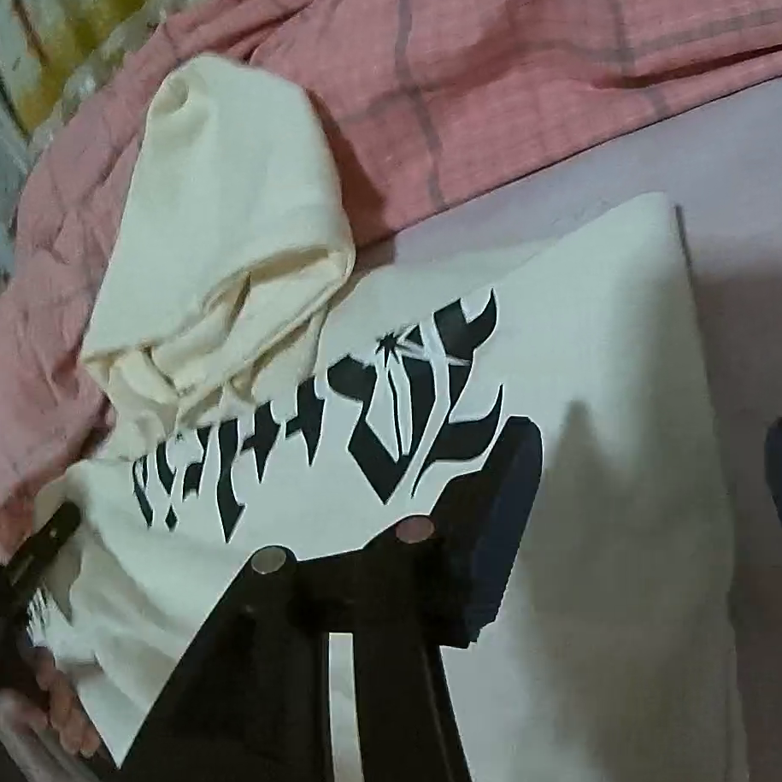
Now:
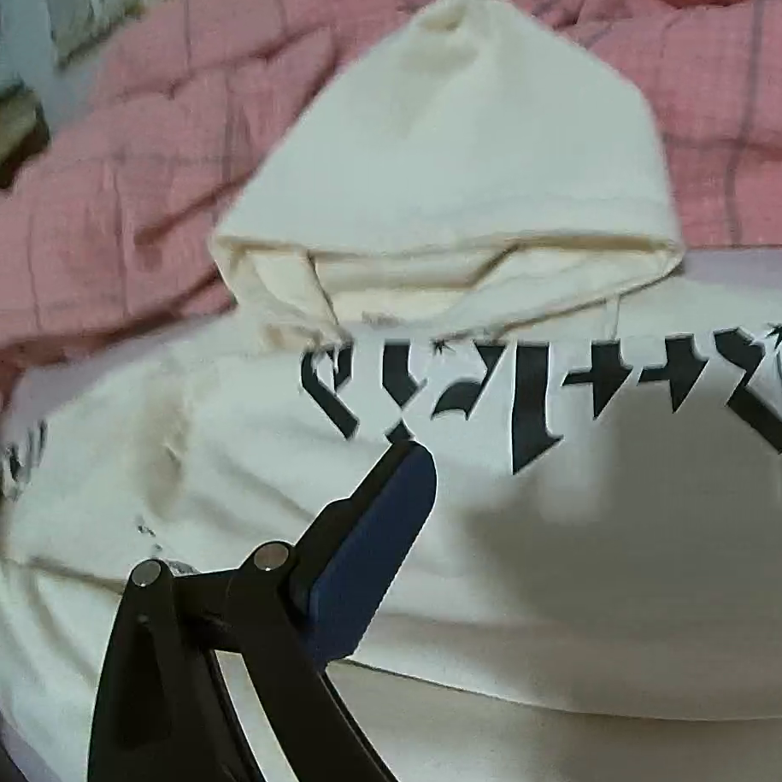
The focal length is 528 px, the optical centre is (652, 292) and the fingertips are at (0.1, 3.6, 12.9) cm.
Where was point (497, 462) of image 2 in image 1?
[216, 535]
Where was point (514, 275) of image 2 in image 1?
[242, 319]
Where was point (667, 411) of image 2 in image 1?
[306, 464]
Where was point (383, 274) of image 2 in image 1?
[176, 351]
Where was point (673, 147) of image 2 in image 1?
[349, 128]
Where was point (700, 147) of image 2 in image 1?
[370, 116]
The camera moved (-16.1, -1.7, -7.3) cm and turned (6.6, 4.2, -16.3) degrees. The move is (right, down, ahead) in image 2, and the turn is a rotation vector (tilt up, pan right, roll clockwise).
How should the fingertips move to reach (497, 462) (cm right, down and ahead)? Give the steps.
Same point in image 1: (216, 535)
Lens distortion: too large to triangulate
Estimated depth ≈ 22.7 cm
Right of the camera ≈ -7.1 cm
Down from the camera ≈ 7.9 cm
Offset = (right, down, depth) - fingertips = (-7.1, 7.9, 22.7) - (0.1, 3.6, 12.9) = (-7.2, 4.3, 9.8) cm
If I closed now, would that point be between the fingertips? no
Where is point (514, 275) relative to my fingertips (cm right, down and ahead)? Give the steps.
Same point in image 1: (242, 319)
Lens distortion: too large to triangulate
Estimated depth ≈ 27.9 cm
Right of the camera ≈ -7.5 cm
Down from the camera ≈ -0.9 cm
Offset = (right, down, depth) - fingertips = (-7.5, -0.9, 27.9) - (0.1, 3.6, 12.9) = (-7.6, -4.5, 15.0) cm
If I closed now, would that point be between the fingertips? no
